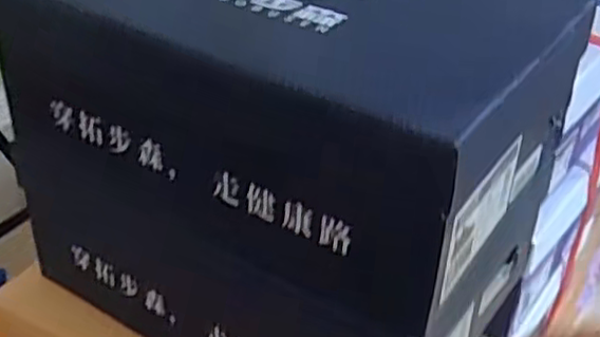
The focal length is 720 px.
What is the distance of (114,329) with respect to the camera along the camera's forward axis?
1.665 ft

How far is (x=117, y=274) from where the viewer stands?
1.587 ft

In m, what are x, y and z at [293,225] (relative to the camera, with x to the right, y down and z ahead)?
(-0.003, 0.028, 0.360)

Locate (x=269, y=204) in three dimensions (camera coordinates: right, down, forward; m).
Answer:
(-0.014, 0.018, 0.367)

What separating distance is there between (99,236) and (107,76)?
0.405 ft

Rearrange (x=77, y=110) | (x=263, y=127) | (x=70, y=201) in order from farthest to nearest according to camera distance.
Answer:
(x=70, y=201) > (x=77, y=110) > (x=263, y=127)

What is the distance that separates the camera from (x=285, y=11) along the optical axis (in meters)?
0.40

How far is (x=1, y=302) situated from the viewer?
52.4 cm

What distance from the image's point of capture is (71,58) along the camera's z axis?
15.91 inches

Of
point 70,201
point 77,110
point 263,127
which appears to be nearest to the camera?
point 263,127

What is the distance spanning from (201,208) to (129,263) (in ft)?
0.31

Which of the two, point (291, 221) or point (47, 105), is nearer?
point (291, 221)

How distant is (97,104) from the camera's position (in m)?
0.41

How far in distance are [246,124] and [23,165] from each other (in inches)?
8.28

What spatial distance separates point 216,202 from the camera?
15.31 inches

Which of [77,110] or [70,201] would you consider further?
[70,201]

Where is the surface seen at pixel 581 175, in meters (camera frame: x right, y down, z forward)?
(0.256, 0.007, 0.631)

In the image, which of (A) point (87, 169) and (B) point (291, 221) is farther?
(A) point (87, 169)

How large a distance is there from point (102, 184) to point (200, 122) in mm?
105

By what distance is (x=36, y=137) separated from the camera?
46.3cm

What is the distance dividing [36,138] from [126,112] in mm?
93

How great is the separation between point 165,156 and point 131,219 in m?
0.06

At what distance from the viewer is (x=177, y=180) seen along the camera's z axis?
1.310 ft
